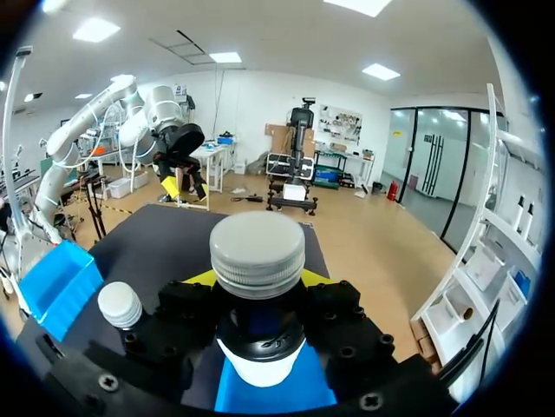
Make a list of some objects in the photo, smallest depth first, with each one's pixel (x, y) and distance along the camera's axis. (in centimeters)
1. white plastic bin: [118, 188], 217.4 cm
2. white table: [216, 150], 231.8 cm
3. white plastic bin: [140, 181], 271.7 cm
4. red fire extinguisher: [394, 188], 342.4 cm
5. white box: [239, 168], 404.9 cm
6. white table: [366, 165], 407.6 cm

